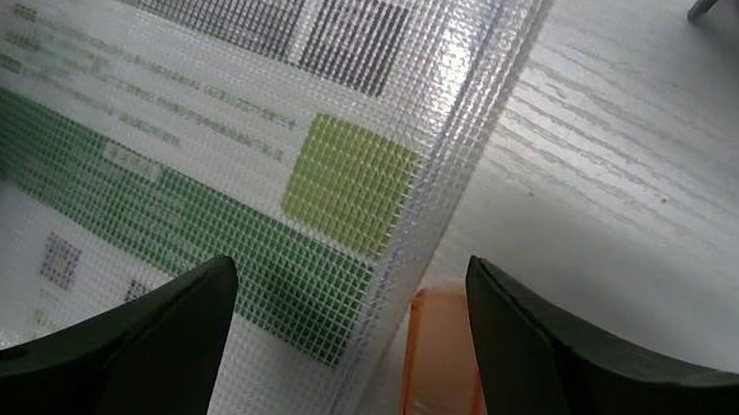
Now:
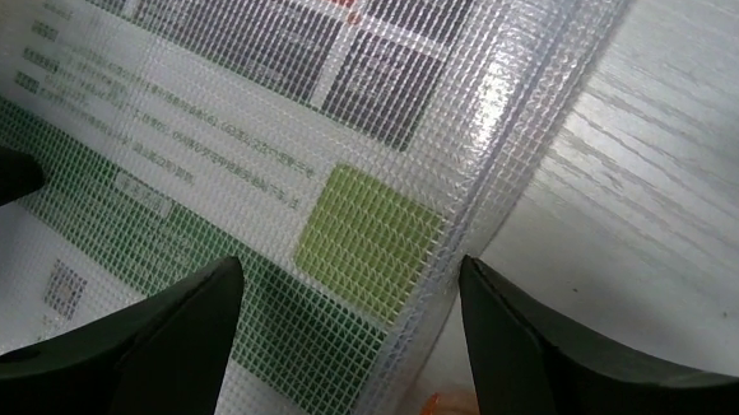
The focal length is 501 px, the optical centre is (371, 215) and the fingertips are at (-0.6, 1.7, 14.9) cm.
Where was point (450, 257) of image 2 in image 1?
[430, 189]
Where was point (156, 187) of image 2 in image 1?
[144, 153]
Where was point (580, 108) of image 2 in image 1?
[540, 37]
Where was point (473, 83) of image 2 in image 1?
[439, 28]
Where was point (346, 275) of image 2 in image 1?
[333, 216]
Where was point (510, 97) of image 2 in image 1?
[473, 38]
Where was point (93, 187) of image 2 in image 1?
[83, 159]
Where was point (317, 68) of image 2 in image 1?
[292, 25]
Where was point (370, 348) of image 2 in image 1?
[361, 280]
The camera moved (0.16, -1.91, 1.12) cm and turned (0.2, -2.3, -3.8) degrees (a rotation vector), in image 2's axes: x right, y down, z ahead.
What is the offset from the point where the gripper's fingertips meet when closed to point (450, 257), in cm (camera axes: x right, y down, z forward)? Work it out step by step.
Same point in image 1: (430, 189)
Lens distortion: small
Without the rotation = (430, 189) rotated by (-0.2, 2.3, 3.8) degrees = (452, 195)
Shift in y = 195 - 257 = -62 px
Pixels from centre = 195 - 215 = -20 px
Depth = (focal length · move down - pixels from centre · move ahead) / shift = (501 · (-1.91) - (-20) · 1.12) / (-62) = (-956.91 - (-22.4)) / (-62) = -934.51 / (-62) = 15.1 cm
Right of the camera = (x - centre x) · depth / focal length = (450 - 371) · 15.1 / 501 = 2.4 cm
Down from the camera = (y - centre y) · depth / focal length = (257 - 215) · 15.1 / 501 = 1.3 cm
From the fingertips = (right, down, depth) - fingertips = (2.4, 1.3, 15.1) - (-0.6, 1.7, 14.9) = (3.0, -0.4, 0.2) cm
Between the fingers? maybe
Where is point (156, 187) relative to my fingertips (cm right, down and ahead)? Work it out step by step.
Same point in image 1: (144, 153)
Lens distortion: small
Without the rotation = (144, 153) rotated by (-0.2, 2.3, 3.8) degrees = (172, 142)
Shift in y = 142 - 187 = -45 px
Pixels from centre = 142 - 215 = -73 px
Depth = (focal length · move down - pixels from centre · move ahead) / shift = (501 · (-1.91) - (-73) · 1.12) / (-45) = (-956.91 - (-81.76)) / (-45) = -875.15 / (-45) = 19.4 cm
Right of the camera = (x - centre x) · depth / focal length = (156 - 371) · 19.4 / 501 = -8.3 cm
Down from the camera = (y - centre y) · depth / focal length = (187 - 215) · 19.4 / 501 = -1.1 cm
From the fingertips = (right, down, depth) - fingertips = (-8.3, -1.1, 19.4) - (-0.6, 1.7, 14.9) = (-7.7, -2.8, 4.5) cm
Between the fingers? no
